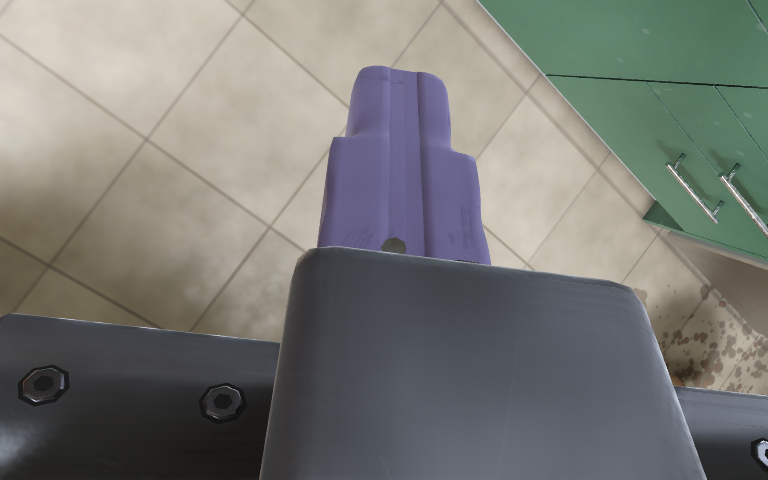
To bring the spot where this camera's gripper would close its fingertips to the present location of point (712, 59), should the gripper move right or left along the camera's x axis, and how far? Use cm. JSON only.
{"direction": "right", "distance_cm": 47.2}

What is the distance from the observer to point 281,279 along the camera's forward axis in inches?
57.28

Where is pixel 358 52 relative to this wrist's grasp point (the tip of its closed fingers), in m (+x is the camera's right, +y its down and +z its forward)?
(-0.055, -0.365, 1.234)

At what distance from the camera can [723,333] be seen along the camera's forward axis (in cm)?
206.3

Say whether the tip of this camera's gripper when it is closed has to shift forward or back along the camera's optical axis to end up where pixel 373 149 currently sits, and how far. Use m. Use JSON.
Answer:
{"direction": "back", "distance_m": 0.035}

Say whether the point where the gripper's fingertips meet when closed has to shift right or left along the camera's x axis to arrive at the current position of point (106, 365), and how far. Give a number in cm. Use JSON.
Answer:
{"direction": "left", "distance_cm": 3.1}

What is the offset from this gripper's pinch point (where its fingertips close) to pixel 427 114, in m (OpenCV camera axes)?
(0.007, 0.003, -0.023)

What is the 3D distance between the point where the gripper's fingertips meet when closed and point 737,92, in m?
1.003

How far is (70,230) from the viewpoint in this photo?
1265mm

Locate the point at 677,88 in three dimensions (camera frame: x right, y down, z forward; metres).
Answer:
(0.483, -0.249, 1.091)

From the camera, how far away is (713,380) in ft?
6.898

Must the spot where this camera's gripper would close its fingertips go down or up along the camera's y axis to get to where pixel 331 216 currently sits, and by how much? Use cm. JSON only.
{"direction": "down", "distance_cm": 2.4}

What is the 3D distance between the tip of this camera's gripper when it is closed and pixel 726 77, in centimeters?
98.2

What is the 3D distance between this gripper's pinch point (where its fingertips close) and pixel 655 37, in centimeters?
98.2

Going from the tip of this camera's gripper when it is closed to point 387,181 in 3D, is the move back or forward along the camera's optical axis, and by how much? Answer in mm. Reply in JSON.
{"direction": "back", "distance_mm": 41}

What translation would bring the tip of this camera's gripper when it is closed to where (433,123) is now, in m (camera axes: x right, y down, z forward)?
(0.008, 0.005, -0.024)

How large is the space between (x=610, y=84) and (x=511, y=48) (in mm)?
349

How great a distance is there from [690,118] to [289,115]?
760 millimetres

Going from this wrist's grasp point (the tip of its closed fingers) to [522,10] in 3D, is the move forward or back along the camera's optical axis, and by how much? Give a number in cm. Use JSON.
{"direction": "forward", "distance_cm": 105.5}

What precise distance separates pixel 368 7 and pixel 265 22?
0.219 metres
